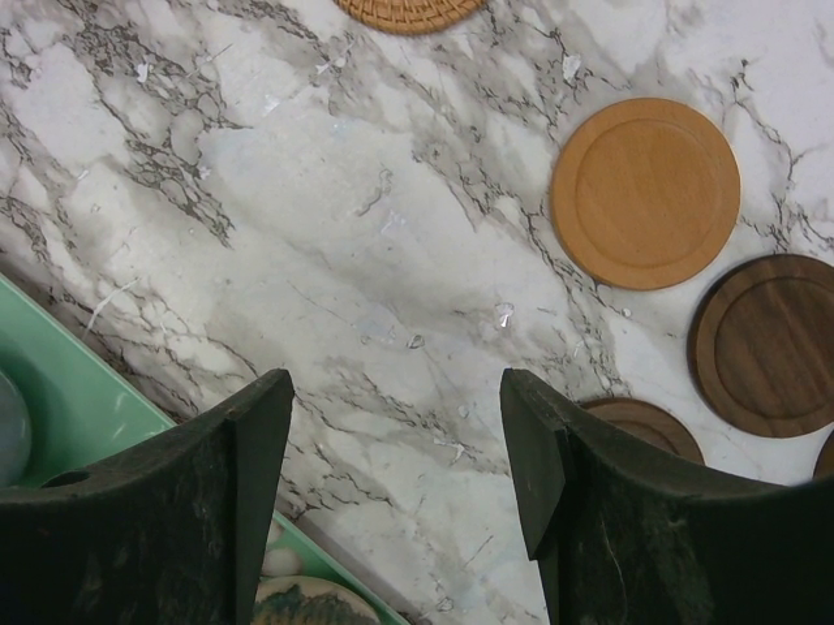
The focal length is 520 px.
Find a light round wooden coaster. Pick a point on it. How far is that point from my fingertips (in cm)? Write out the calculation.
Where the fingertips would meet: at (395, 377), depth ≈ 14.9 cm
Light round wooden coaster: at (647, 181), depth ≈ 24.2 cm
Forward = object depth − fingertip depth = 24.2 − 14.9 = 9.3 cm
Right of the fingertips ≈ 11.5 cm
Down from the fingertips ≈ -8.1 cm
Straight-line distance = √(forward² + right² + down²) = √(9.3² + 11.5² + (-8.1)²) = 16.9 cm
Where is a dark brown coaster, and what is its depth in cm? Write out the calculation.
Pixel: (760, 335)
Edges: (761, 258), (761, 435)
Span in the image = 435 − 258 = 177 px
Real span ≈ 8.6 cm
Distance = focal length × real span ÷ span in the image = 520 × 8.6 ÷ 177 = 25.3 cm
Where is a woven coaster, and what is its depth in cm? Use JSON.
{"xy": [395, 20], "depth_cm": 23.7}
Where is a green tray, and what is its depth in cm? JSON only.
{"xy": [87, 413], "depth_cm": 25.1}
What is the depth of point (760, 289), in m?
0.244
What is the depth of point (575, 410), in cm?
10.6
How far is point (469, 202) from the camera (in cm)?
24.8
